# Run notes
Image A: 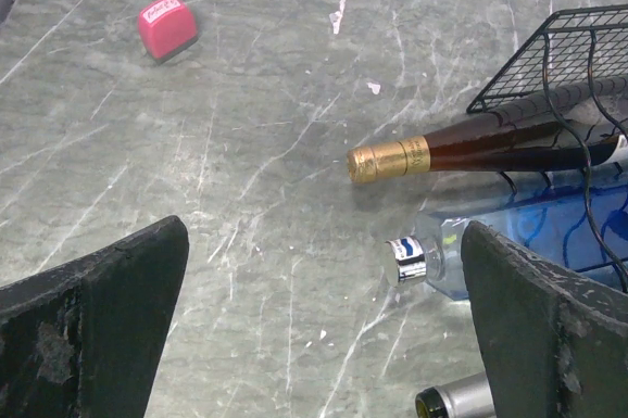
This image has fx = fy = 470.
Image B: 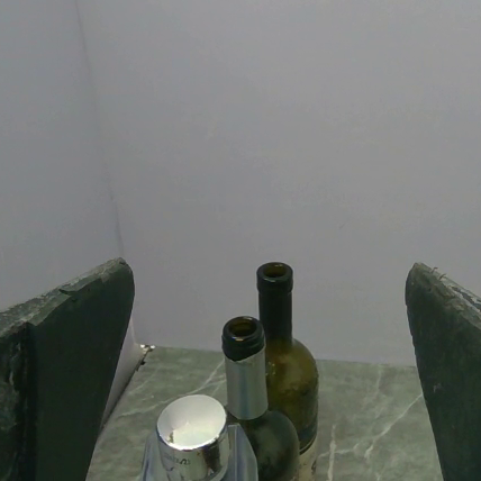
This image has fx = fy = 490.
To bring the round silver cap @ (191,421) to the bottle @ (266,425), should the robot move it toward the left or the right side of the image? Right.
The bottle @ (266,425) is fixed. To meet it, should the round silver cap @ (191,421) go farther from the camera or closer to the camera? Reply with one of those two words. Farther.
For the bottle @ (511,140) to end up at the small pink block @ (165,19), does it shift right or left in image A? Left.
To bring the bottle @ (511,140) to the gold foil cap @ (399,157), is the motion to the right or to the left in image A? Left.
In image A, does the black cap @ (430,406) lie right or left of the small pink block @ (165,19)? Right.
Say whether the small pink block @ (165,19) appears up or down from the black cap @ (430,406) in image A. Up.
